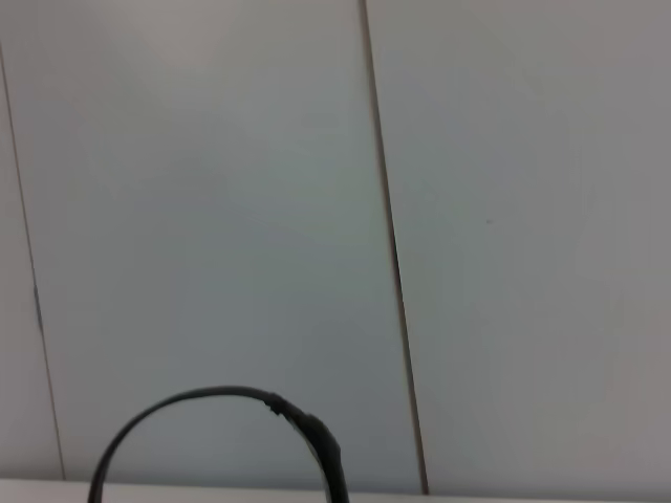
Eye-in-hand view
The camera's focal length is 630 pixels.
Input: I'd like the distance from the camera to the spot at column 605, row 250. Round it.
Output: 47 cm
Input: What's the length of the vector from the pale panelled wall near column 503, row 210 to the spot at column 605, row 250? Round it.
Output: 8 cm
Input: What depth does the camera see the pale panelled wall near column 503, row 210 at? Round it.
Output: 49 cm
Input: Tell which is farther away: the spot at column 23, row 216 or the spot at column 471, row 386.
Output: The spot at column 23, row 216
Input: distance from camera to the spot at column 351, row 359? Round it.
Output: 55 cm
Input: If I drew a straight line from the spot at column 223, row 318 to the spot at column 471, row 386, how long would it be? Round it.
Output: 23 cm
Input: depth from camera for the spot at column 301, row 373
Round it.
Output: 56 cm
